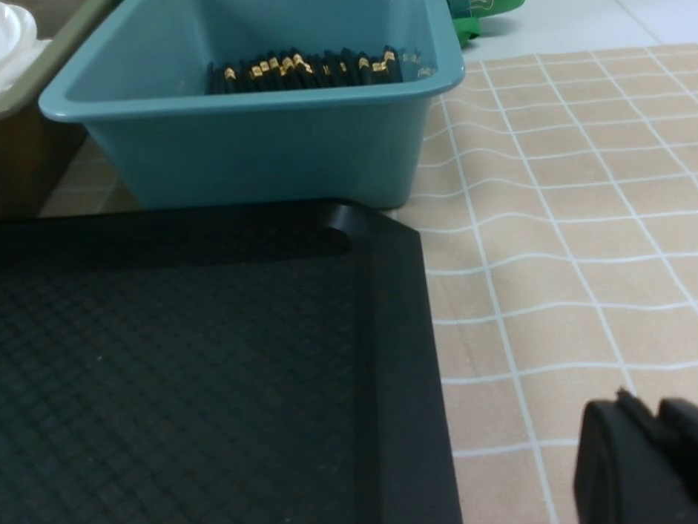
Camera distance of point (57, 227)? [inches] No need to be exact.
The camera is 16 inches from point (57, 227).
Locate the brown table with one point.
(607, 238)
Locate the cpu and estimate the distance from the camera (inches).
I'd need a view that shows the cpu, and this one doesn't.
